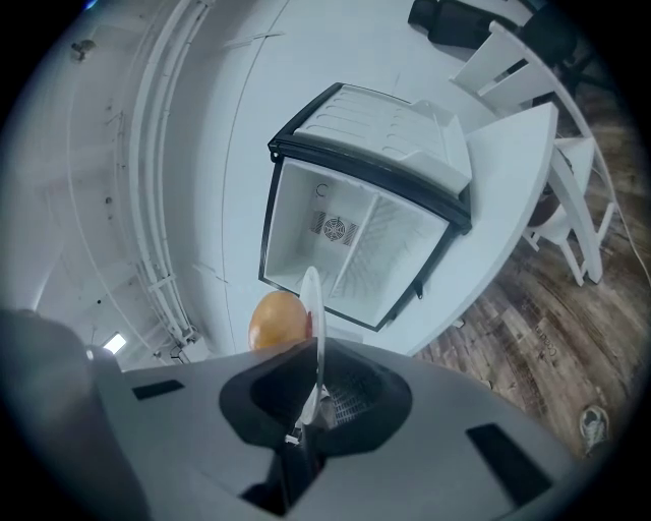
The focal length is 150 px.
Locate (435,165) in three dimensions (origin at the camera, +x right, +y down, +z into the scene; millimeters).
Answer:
(211, -178, 221)

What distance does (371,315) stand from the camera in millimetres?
491

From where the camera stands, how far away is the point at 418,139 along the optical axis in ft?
0.934

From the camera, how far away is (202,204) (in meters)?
1.220

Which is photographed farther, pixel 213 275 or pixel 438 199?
pixel 213 275

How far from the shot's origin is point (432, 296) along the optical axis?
323 mm

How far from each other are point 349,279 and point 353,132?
512mm

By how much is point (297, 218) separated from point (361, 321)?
16.43 inches

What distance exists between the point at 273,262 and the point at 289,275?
0.078 metres

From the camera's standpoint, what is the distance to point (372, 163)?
25.3 cm

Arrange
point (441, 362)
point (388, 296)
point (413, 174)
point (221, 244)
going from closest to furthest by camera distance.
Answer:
point (413, 174) → point (388, 296) → point (441, 362) → point (221, 244)

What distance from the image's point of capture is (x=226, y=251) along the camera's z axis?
4.633 feet

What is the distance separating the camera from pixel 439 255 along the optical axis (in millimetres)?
342

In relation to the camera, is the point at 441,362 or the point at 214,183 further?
the point at 214,183

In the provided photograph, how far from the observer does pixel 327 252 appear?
63.9 centimetres

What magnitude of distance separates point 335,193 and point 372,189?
23.9 cm

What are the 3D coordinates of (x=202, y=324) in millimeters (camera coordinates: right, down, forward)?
(-2336, 1233, 2445)

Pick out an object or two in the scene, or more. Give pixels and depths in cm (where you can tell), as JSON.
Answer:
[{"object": "plate", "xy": [312, 300]}, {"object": "food", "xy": [276, 322], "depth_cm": 13.7}, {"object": "fridge", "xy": [357, 240], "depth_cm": 41.1}]
